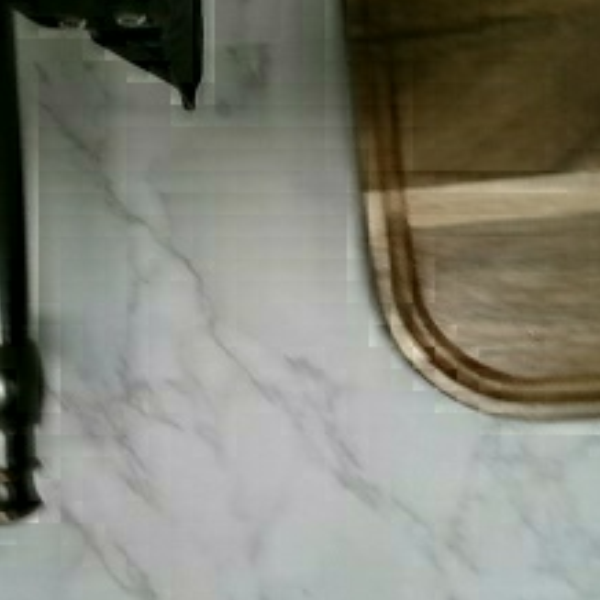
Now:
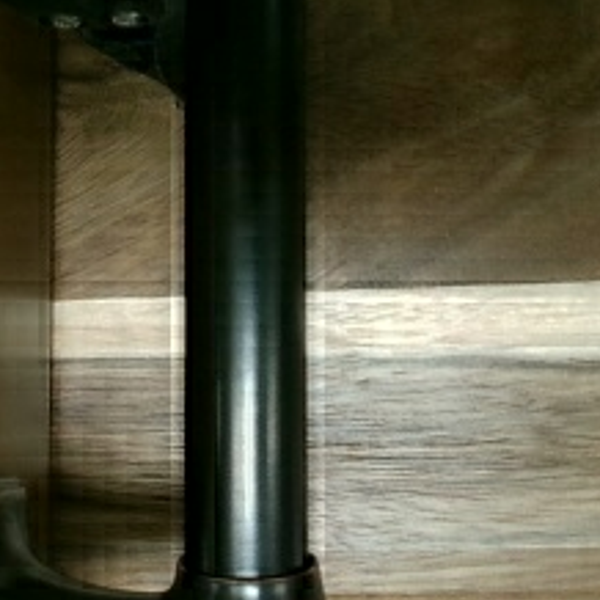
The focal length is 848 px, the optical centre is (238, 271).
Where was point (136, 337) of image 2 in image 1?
[519, 208]
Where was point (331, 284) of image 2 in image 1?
out of view
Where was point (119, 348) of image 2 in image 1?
[508, 216]
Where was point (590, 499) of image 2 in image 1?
out of view
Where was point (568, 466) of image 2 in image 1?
out of view
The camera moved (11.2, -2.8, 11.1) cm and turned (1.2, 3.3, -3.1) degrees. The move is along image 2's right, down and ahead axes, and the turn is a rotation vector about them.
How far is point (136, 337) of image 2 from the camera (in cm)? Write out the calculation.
Match in image 1: (519, 208)
Lens distortion: small
With the camera's turn undone = (519, 208) rotated by (-1.2, -3.3, 3.1) degrees = (468, 240)
Shift in x = 468 - 136 = 332 px
Pixels from centre = 468 - 238 = 230 px
Depth = (focal length · move right - pixels from centre · move ahead) / shift = (848 · 11.2 - 230 · 11.1) / 332 = (9497.6 - 2553) / 332 = 6944.6 / 332 = 20.9 cm
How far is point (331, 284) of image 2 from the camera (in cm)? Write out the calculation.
Match in image 1: out of view, so can't triangulate
Estimated depth ≈ 20.8 cm
